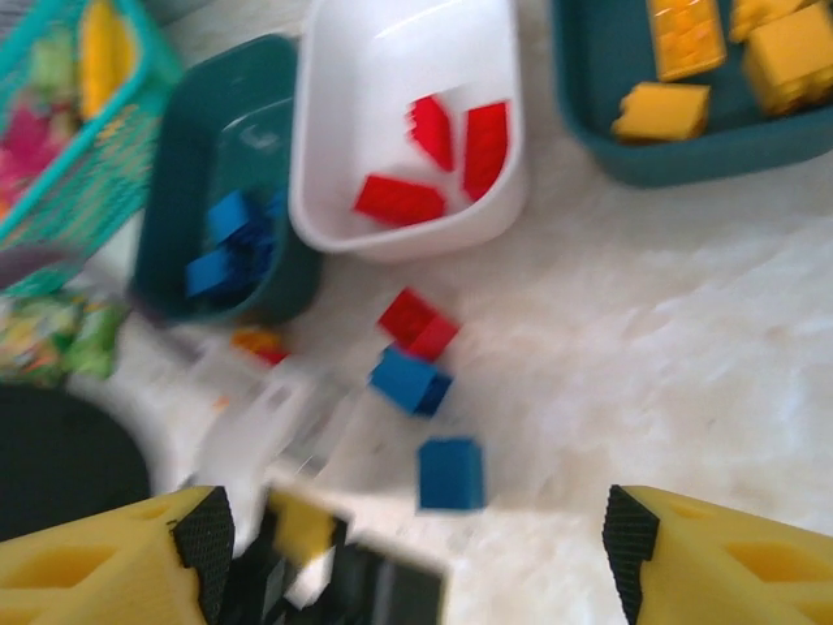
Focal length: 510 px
(1) Which has fewer pixel columns between it and the image's left edge: the orange-yellow lego located at column 657, row 111 or the red lego located at column 421, row 331?
Solution: the red lego
(2) Sweeping the orange lego located at column 686, row 31 away from the red lego located at column 421, row 331 means moving it which way in the image, right or left?
Solution: right
(3) A scan reads the image's pixels row by row starting from the top. Which does it reach first, the red lego located at column 421, row 331 or the orange-yellow lego located at column 657, row 111?
Solution: the orange-yellow lego
(4) Suppose the image is cut down the middle and the two halves trade places. Would the orange-yellow lego located at column 657, row 111 then sit in the right-hand half?
Solution: no
